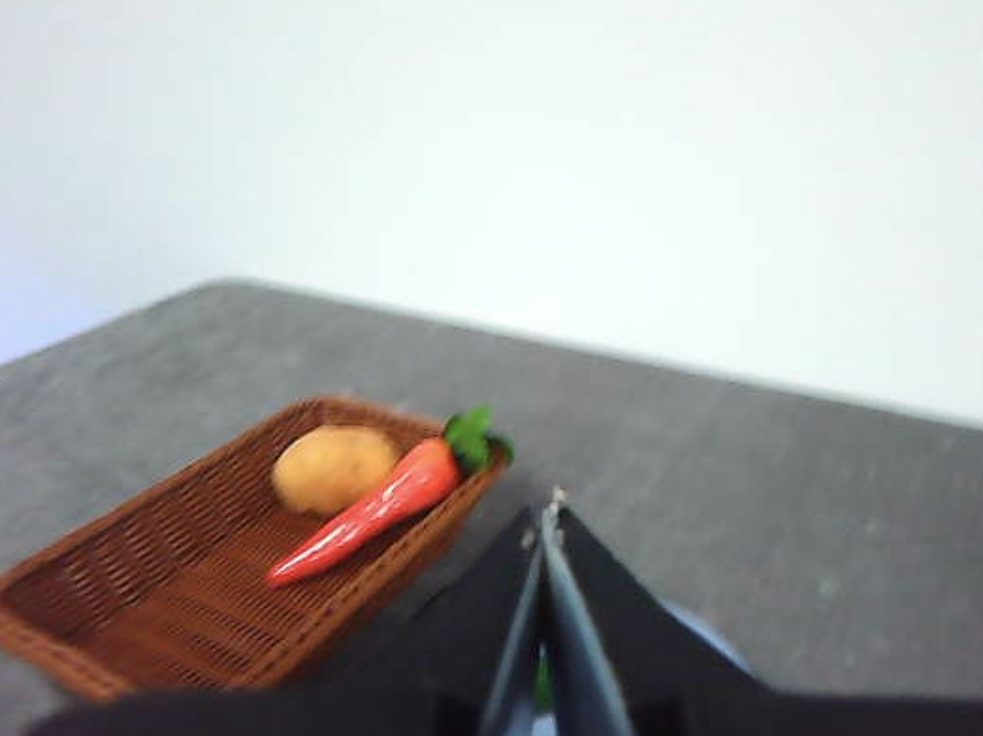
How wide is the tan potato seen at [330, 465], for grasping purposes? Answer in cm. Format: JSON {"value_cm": 8.4}
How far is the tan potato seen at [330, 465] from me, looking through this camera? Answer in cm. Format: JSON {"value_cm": 59.4}
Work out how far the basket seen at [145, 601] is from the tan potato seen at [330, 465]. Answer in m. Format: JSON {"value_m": 0.141}
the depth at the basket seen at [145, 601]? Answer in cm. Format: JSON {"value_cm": 54.8}
